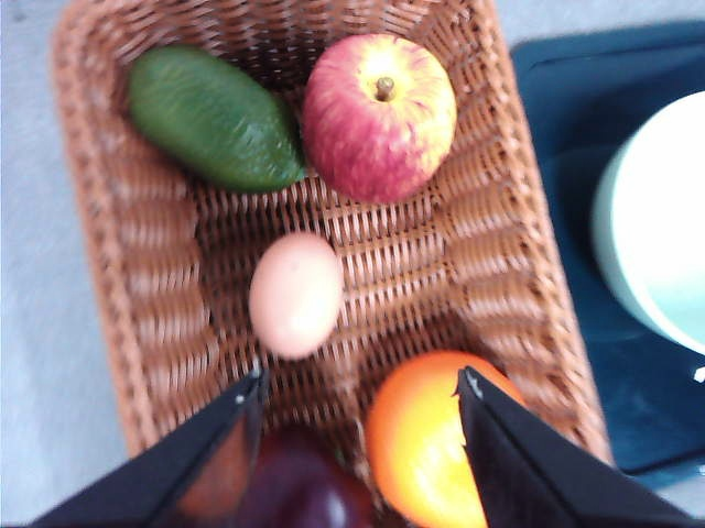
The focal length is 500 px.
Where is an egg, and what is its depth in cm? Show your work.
Pixel: (297, 279)
Edges: (277, 354), (313, 234)
Apparent size = √((313 − 277)² + (354 − 234)²) = 125 px
Actual size ≈ 5.9 cm
Depth = focal length × actual size / apparent size = 500 × 5.9 / 125 = 23.6 cm
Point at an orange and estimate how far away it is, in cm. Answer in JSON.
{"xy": [422, 472], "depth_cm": 20.9}
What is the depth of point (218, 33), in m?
0.24
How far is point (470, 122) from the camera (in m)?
0.25
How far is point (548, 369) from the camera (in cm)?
23.4
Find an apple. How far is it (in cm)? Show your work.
Pixel: (380, 112)
Edges: (378, 34), (378, 201)
Apparent size = 201 − 34 = 167 px
Actual size ≈ 7.3 cm
Depth = focal length × actual size / apparent size = 500 × 7.3 / 167 = 21.9 cm
